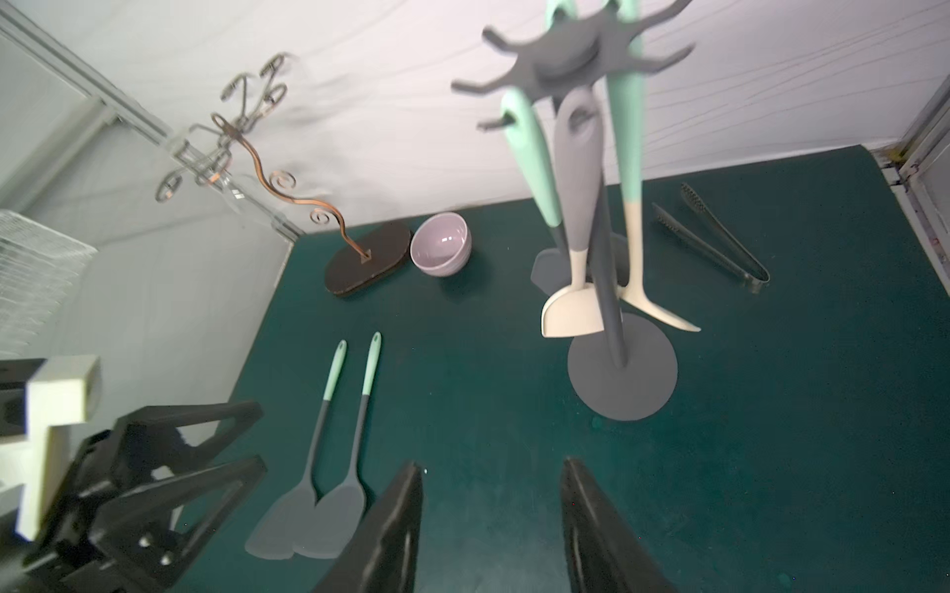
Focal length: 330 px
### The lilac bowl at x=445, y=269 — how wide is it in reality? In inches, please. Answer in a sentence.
To grasp the lilac bowl at x=445, y=269, the gripper must open about 4.5 in.

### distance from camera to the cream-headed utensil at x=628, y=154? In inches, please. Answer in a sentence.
The camera is separated from the cream-headed utensil at x=628, y=154 by 7.5 in.

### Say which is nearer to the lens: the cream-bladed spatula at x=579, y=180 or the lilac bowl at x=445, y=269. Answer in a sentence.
Between the cream-bladed spatula at x=579, y=180 and the lilac bowl at x=445, y=269, the lens is nearest to the cream-bladed spatula.

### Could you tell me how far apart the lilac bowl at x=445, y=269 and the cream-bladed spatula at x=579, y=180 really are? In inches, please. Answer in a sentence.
Measured point to point, the lilac bowl at x=445, y=269 and the cream-bladed spatula at x=579, y=180 are 16.4 in apart.

